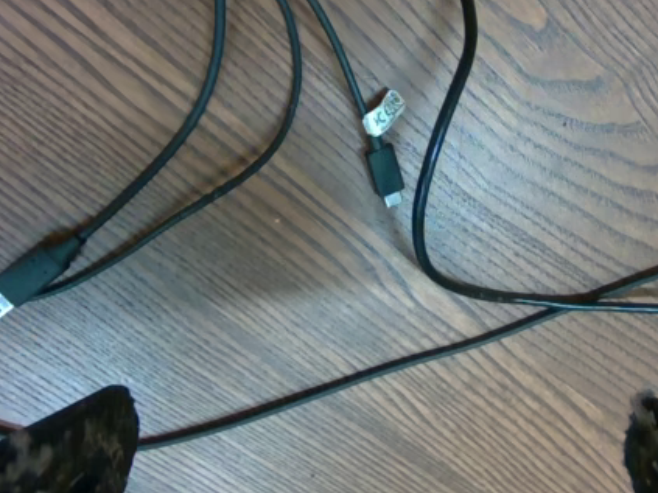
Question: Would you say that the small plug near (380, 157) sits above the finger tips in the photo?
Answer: yes

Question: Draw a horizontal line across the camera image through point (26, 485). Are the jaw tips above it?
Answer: yes

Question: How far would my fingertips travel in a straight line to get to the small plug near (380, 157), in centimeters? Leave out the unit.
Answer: 13.4

